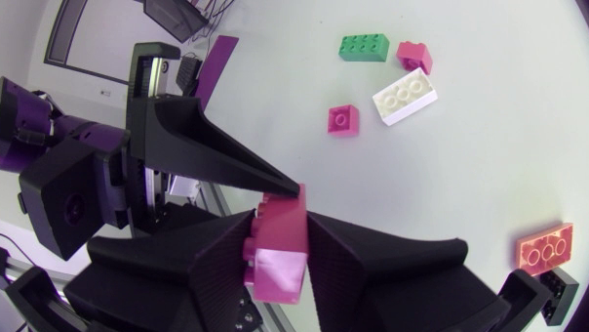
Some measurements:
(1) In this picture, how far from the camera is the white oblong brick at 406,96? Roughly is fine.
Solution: About 19 cm.
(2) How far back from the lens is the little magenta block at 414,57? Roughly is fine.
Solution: The depth is 18 cm.
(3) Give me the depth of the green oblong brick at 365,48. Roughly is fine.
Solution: About 23 cm from the camera.
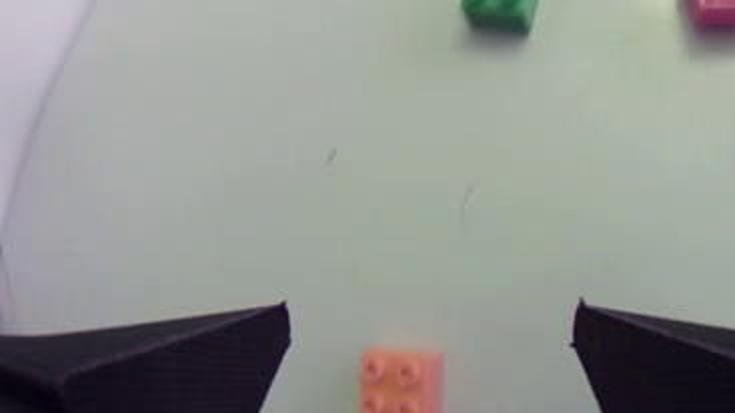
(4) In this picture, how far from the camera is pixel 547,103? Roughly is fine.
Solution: About 19 cm.
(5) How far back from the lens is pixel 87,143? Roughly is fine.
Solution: The depth is 39 cm.
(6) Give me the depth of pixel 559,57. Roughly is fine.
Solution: About 19 cm from the camera.
